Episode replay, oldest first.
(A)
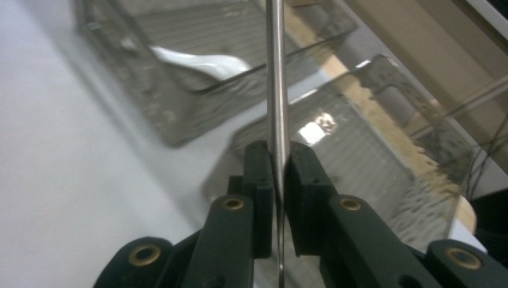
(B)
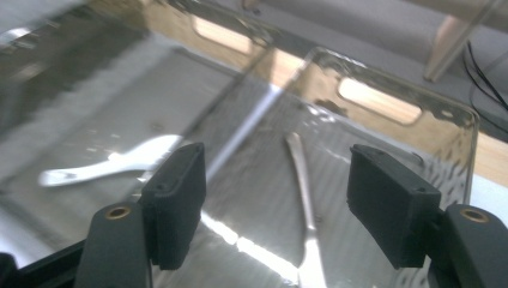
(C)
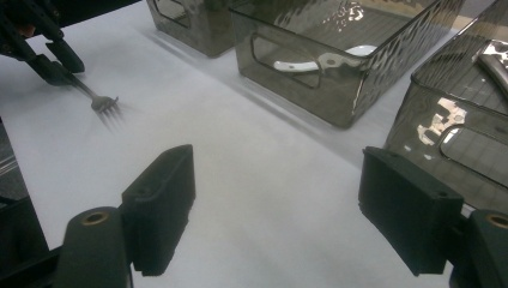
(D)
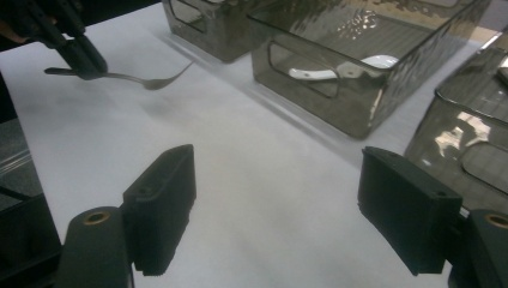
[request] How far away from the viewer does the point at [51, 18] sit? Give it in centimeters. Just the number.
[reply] 25.3
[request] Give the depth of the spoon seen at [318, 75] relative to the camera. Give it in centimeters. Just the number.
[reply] 22.8
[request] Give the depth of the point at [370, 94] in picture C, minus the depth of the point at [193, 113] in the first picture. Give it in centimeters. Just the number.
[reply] 5.5
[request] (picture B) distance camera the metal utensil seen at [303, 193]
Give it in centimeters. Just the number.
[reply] 24.7
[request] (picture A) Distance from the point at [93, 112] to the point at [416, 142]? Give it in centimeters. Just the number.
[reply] 35.4
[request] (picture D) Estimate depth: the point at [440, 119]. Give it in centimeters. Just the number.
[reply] 17.0
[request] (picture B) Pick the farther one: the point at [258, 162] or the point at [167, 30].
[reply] point at [167, 30]
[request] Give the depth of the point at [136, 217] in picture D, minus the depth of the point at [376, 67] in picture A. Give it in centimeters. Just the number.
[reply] -25.3
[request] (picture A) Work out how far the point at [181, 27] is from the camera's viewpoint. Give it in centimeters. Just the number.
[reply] 29.0
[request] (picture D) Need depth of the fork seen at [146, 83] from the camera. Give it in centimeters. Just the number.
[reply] 32.1
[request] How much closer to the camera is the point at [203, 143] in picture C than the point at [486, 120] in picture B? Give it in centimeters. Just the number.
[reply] 102.8
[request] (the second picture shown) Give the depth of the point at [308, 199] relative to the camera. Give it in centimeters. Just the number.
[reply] 24.2
